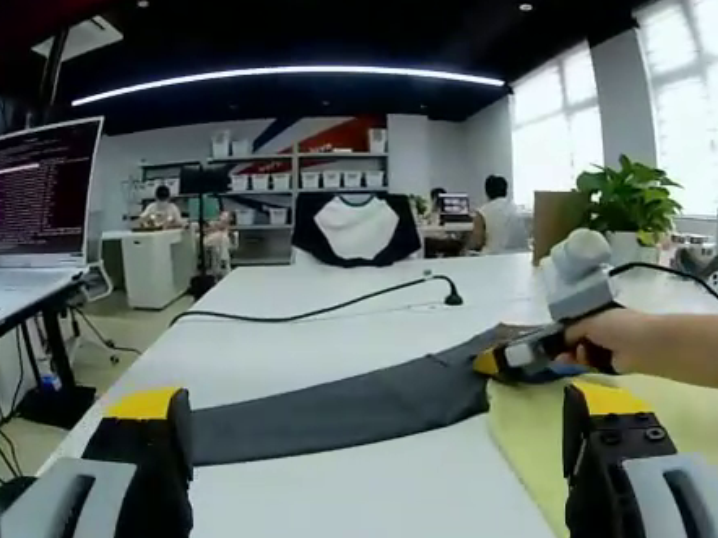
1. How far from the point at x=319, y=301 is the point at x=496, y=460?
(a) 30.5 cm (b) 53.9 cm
b
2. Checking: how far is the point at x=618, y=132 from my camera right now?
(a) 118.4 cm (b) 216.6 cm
b
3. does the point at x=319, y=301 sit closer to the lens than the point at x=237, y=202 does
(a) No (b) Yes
b
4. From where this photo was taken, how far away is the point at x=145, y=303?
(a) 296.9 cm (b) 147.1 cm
a
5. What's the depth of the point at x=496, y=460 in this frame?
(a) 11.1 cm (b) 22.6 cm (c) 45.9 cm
b
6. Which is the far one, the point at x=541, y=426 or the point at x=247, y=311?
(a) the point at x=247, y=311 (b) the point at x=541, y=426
a
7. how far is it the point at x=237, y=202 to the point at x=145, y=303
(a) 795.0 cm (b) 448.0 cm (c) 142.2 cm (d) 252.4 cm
d
